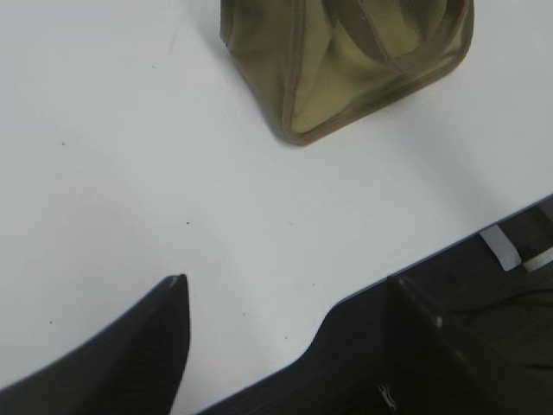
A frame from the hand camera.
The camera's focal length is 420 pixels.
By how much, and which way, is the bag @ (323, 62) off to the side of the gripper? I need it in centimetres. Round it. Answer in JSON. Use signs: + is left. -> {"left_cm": -3}
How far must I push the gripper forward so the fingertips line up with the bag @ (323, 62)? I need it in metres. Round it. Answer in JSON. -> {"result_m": 0.22}
